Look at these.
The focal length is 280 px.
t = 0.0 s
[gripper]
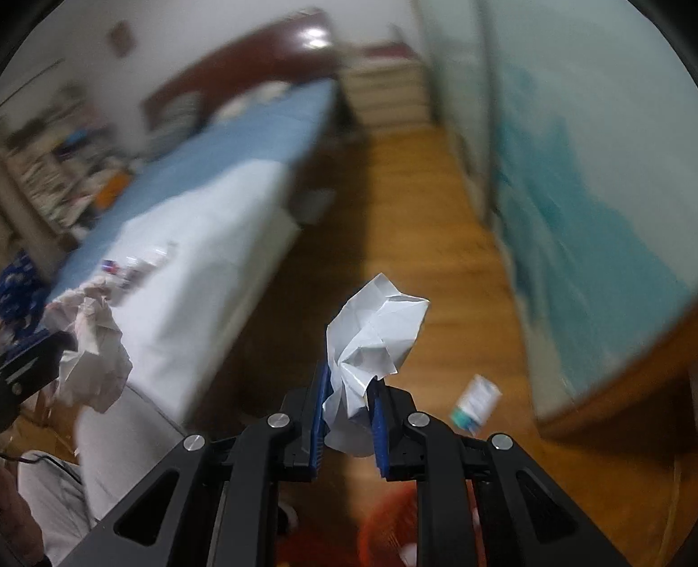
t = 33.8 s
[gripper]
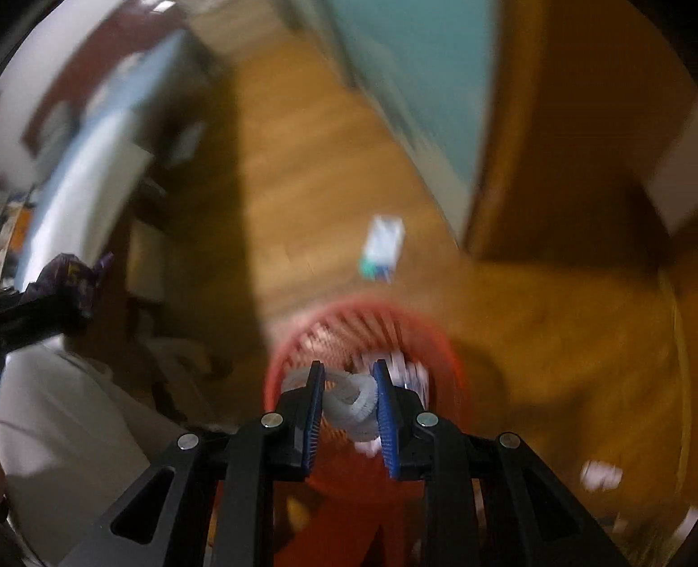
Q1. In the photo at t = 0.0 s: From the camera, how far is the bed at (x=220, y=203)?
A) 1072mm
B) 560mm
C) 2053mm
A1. B) 560mm

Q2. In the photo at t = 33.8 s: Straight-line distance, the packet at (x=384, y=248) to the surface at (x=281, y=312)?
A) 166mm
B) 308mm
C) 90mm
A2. B) 308mm

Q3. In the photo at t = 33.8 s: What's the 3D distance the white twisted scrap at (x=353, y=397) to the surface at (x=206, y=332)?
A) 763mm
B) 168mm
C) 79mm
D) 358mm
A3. A) 763mm

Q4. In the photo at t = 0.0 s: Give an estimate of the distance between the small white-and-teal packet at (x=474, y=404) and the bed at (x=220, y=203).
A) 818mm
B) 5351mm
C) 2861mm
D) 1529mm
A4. A) 818mm

